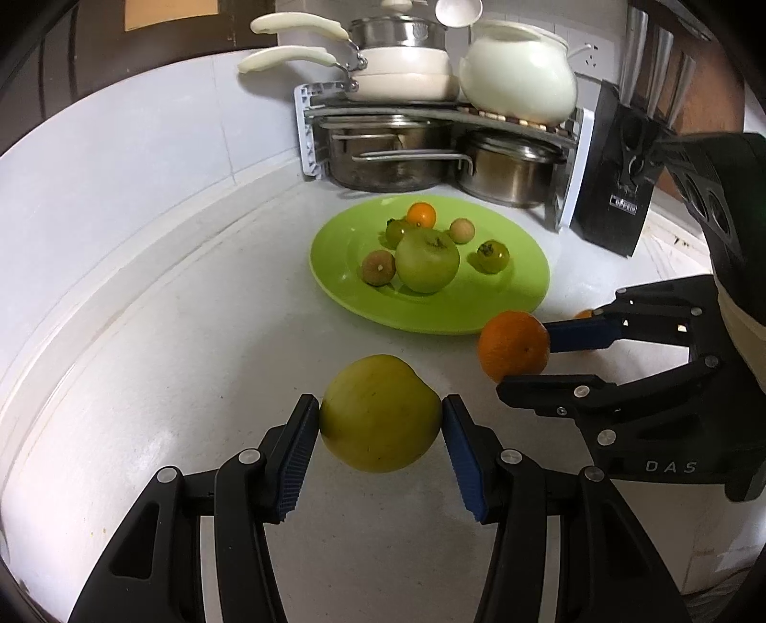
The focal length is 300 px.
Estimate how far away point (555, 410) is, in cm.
10.8
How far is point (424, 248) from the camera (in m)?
0.202
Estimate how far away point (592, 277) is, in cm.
25.9
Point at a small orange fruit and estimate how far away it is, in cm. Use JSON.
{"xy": [421, 215], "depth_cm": 28.1}
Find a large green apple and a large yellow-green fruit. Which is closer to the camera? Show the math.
Large green apple: at (426, 254), depth ≈ 20.1 cm
Large yellow-green fruit: at (378, 416), depth ≈ 10.1 cm
Compare the depths: 10.1 < 20.1
Closer to the camera: large yellow-green fruit
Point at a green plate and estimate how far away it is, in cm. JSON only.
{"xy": [474, 297], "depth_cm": 22.6}
